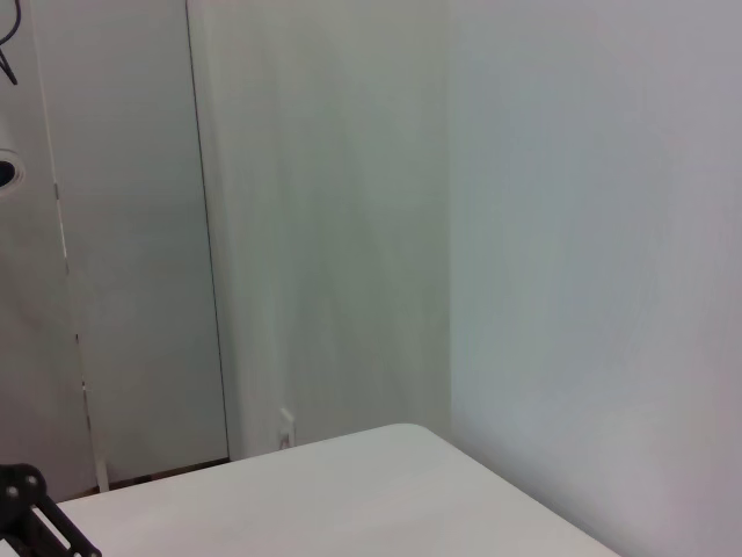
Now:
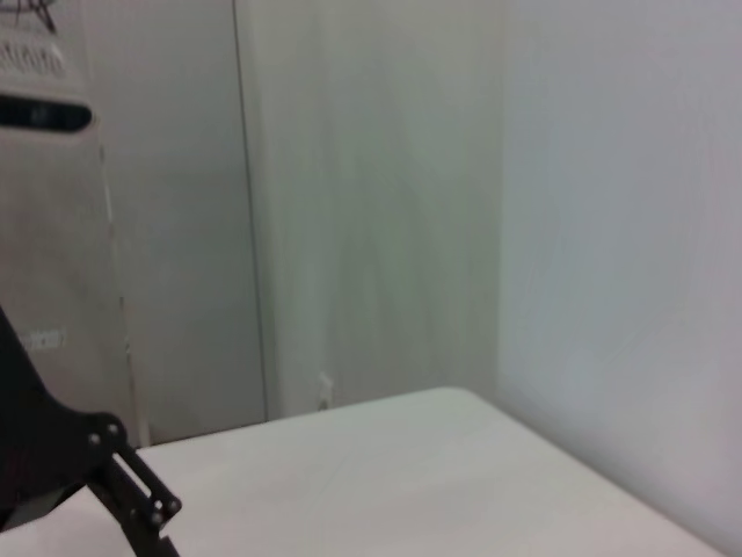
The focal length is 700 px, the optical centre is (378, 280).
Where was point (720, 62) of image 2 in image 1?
[647, 108]
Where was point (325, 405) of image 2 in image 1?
[286, 440]
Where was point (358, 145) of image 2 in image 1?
[314, 181]
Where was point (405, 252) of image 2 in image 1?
[360, 286]
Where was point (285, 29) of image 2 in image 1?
[241, 66]
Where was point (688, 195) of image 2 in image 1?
[621, 235]
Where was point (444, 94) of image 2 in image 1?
[394, 133]
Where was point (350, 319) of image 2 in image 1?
[309, 353]
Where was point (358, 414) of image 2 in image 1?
[312, 453]
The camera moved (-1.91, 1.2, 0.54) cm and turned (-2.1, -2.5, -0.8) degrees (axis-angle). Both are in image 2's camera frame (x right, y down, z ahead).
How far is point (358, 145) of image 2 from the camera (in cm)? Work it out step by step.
Same point in image 1: (314, 181)
Lens distortion: small
Corrected for the turn = (314, 181) rotated by (2.1, 2.5, 0.8) degrees = (346, 154)
Shift in x = 346 - 358 = -12 px
Pixels from centre = 346 - 378 = -32 px
Depth = (focal length * move right - pixels from centre * move ahead) / shift = (700 * (-1.91) - (-32) * 0.54) / (-12) = (-1337 - (-17.28)) / (-12) = -1319.72 / (-12) = 110.0 cm
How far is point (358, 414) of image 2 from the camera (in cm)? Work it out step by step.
Same point in image 1: (312, 453)
Lens distortion: small
Corrected for the turn = (312, 453) rotated by (2.1, 2.5, 0.8) degrees = (341, 425)
Shift in x = 341 - 358 = -17 px
Pixels from centre = 341 - 378 = -37 px
Depth = (focal length * move right - pixels from centre * move ahead) / shift = (700 * (-1.91) - (-37) * 0.54) / (-17) = (-1337 - (-19.98)) / (-17) = -1317.02 / (-17) = 77.5 cm
